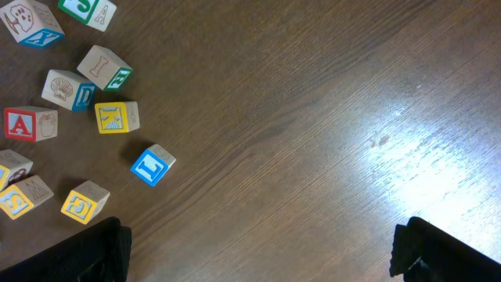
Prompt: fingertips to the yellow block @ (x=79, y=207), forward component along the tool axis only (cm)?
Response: 14.5cm.

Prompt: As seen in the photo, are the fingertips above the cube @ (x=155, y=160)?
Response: No.

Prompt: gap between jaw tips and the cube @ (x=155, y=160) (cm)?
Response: 19.6cm.

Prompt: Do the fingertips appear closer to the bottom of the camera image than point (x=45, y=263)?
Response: No.

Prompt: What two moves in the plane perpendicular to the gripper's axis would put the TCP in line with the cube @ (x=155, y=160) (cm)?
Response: Left by 9.8cm, down by 5.8cm.

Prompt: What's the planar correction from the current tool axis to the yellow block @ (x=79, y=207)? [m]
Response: Left by 0.184m, down by 0.108m.

